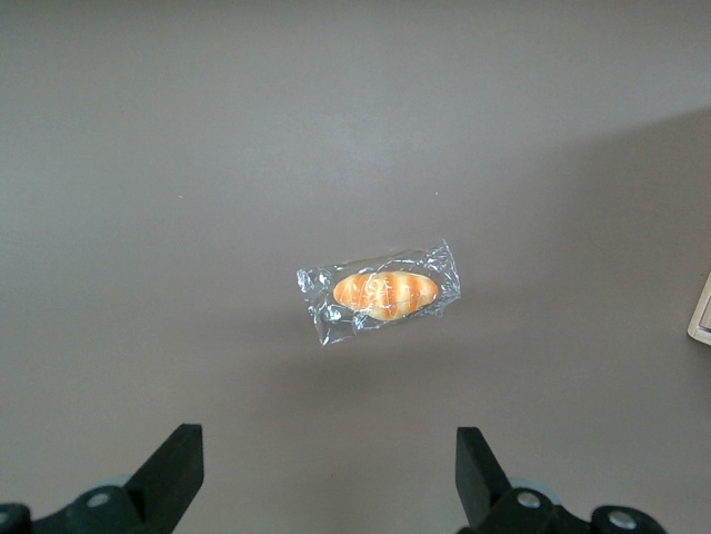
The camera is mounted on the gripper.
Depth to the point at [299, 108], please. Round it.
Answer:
54 cm.
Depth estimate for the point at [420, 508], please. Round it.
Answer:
63 cm.
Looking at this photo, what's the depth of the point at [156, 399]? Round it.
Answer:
60 cm.
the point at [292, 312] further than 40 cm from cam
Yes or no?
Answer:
Yes.
